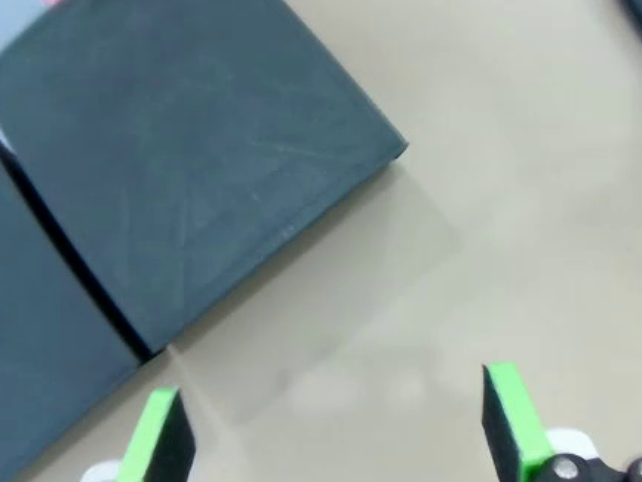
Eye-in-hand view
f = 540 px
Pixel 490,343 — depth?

36.5 cm.

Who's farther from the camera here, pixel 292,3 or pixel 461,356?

Pixel 292,3.

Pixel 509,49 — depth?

41.9 cm.

